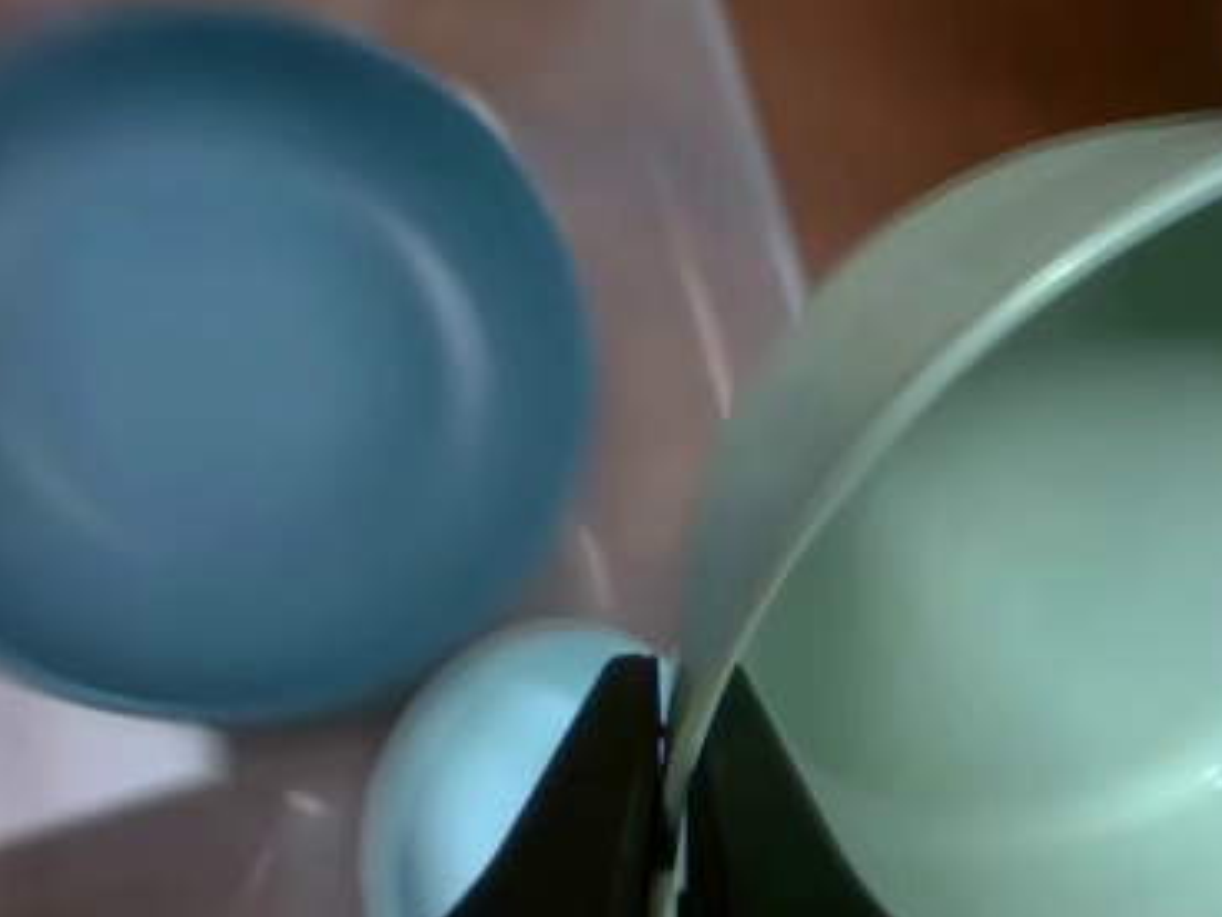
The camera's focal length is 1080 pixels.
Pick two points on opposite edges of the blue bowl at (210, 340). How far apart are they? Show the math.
True size ≈ 19.5 cm
Edge pixels: (205, 4), (205, 719)
Apparent size = 719 - 4 = 715 px
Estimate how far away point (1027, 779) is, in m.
0.141
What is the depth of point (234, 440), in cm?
32.6
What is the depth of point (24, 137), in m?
0.302
